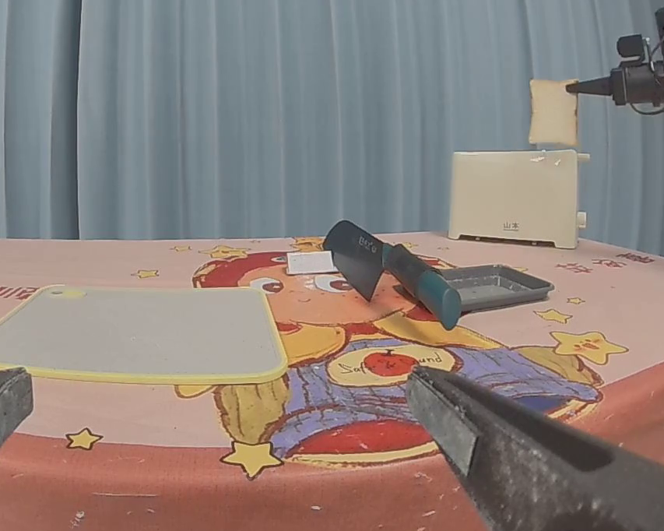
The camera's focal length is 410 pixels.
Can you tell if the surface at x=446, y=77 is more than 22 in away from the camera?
yes
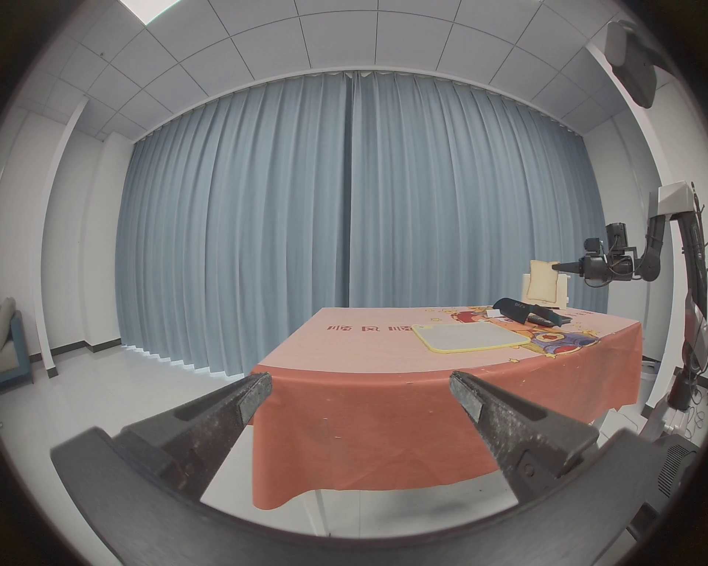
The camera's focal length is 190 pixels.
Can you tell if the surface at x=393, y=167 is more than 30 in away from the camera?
yes
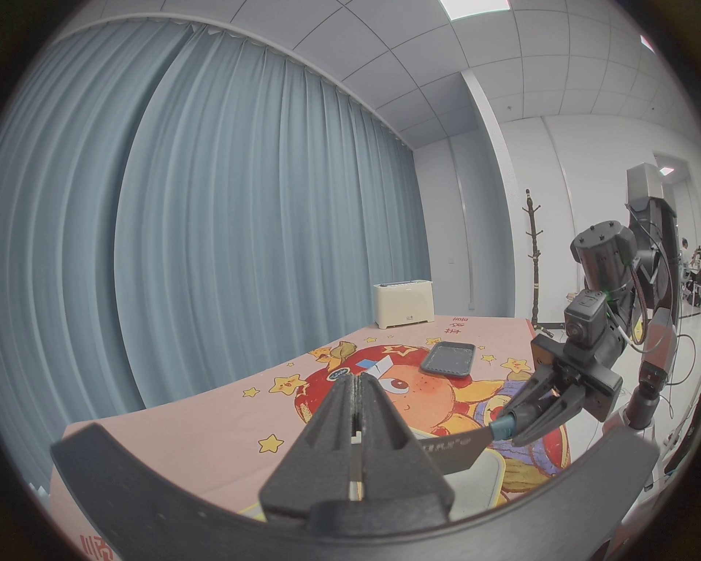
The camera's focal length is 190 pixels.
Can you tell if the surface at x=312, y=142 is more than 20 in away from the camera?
yes
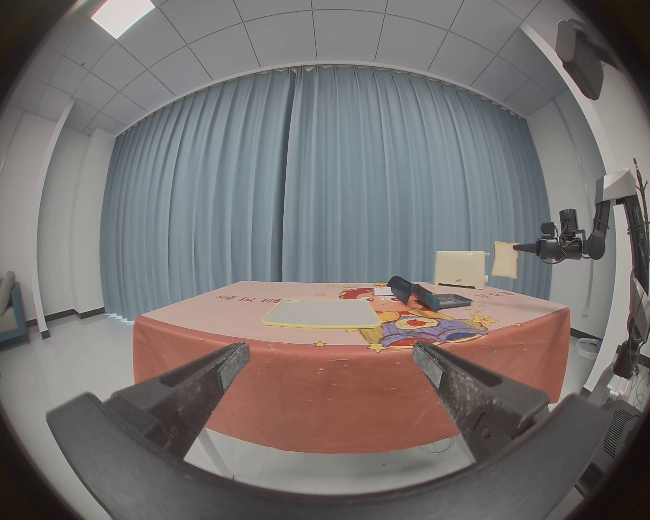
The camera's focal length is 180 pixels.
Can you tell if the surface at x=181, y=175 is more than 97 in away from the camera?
no
